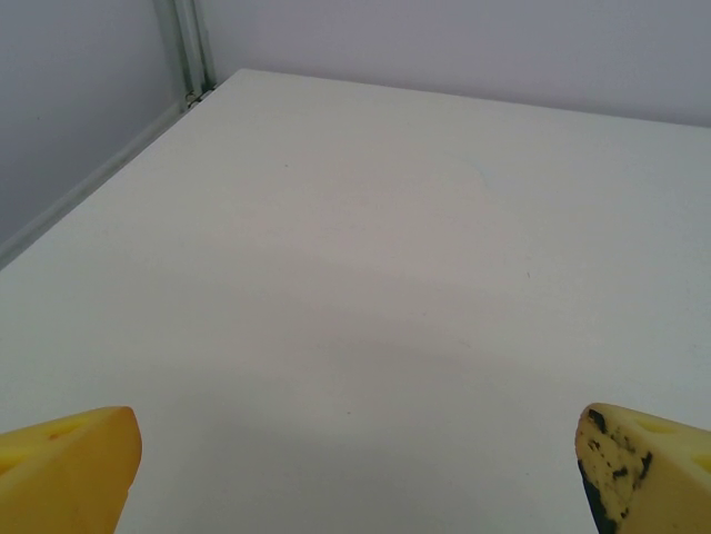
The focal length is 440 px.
Question: What depth would a depth sensor at the camera report for the surface at (709, 181), in mm? No need to be exact. Spell it out.
Answer: Three hundred twenty-one millimetres.

Question: Depth-wise, the surface at (436, 438) or the surface at (332, 270): which comes first?
Answer: The surface at (436, 438).

Question: Guess how far the surface at (663, 134) is from the lens. I need it in mm. No need to be exact. Spell it out.
Answer: Three hundred seventy-four millimetres.

